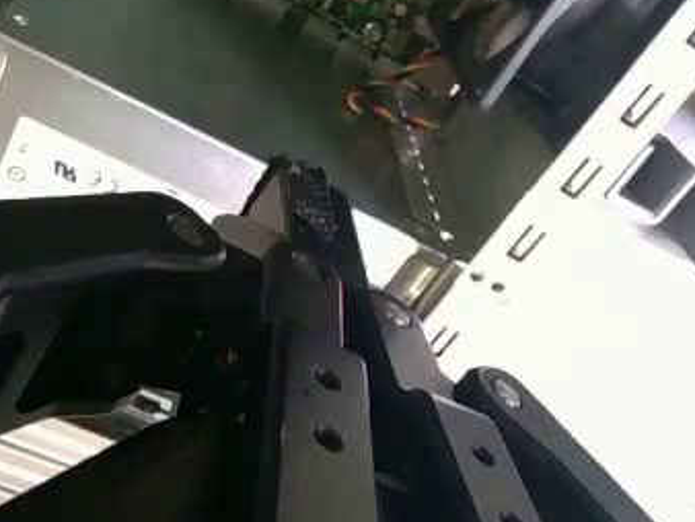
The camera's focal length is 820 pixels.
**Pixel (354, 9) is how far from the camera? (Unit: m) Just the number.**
0.339

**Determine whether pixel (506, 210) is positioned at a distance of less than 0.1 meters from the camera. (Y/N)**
N.

